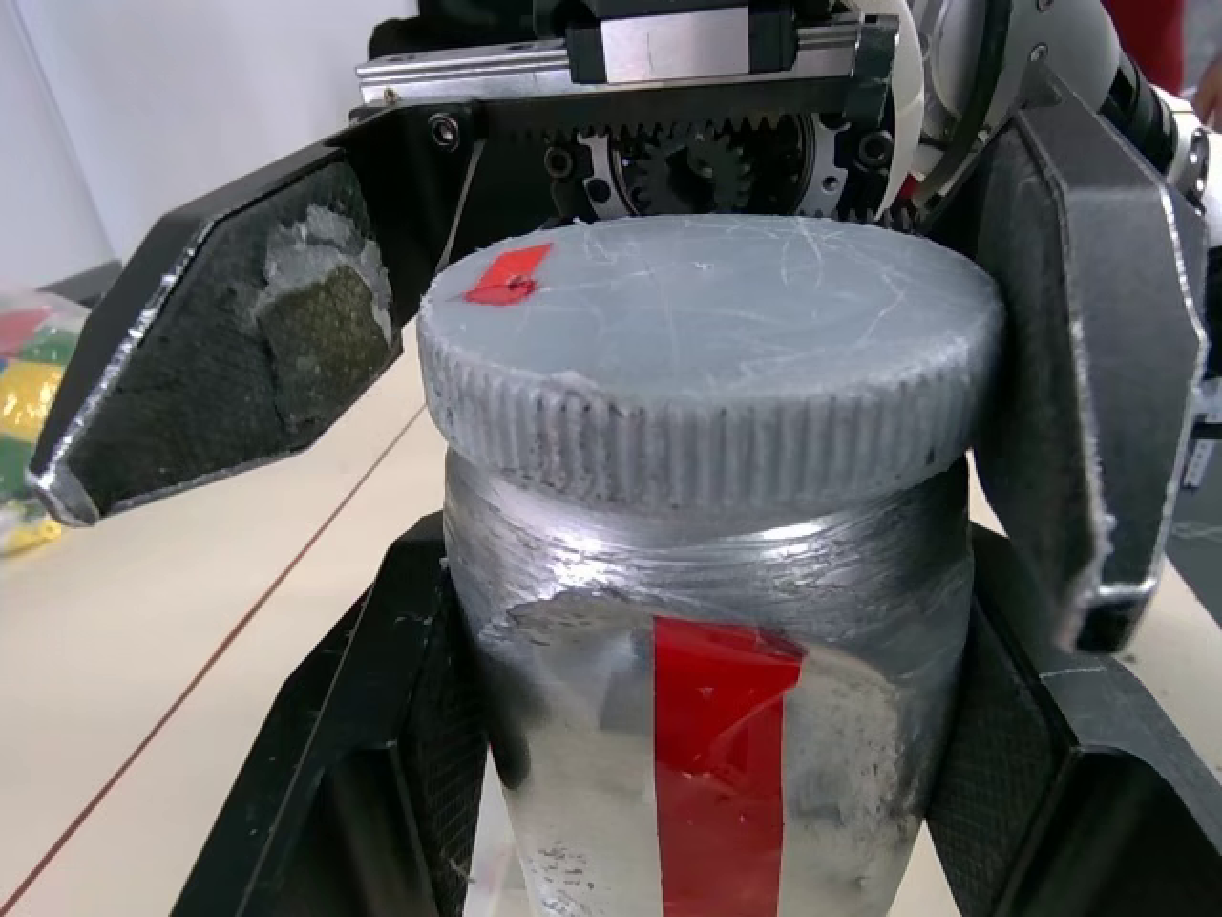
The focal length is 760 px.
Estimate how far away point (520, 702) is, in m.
0.07
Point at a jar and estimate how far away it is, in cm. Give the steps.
Position in the image: (707, 767)
Endpoints: (449, 566), (970, 566)
Span in the image = 970 - 449 = 521 px
Actual span ≈ 4.5 cm
Distance from the camera = focal length × actual span / span in the image = 760 × 4.5 / 521 = 6.6 cm
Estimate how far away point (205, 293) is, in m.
0.06
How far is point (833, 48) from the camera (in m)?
0.09
